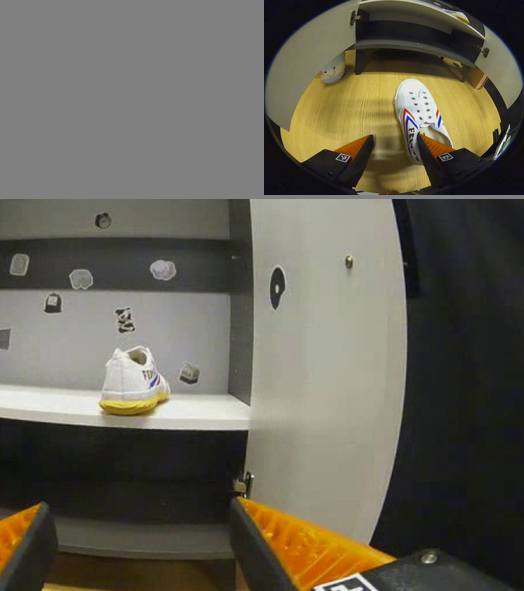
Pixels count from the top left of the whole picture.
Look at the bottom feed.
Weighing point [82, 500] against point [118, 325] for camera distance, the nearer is point [82, 500].
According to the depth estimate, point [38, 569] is 11 centimetres from the camera.
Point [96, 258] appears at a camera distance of 62 centimetres.
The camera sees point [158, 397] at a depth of 49 centimetres.
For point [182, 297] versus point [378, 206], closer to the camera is point [378, 206].
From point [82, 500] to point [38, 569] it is 47 centimetres.
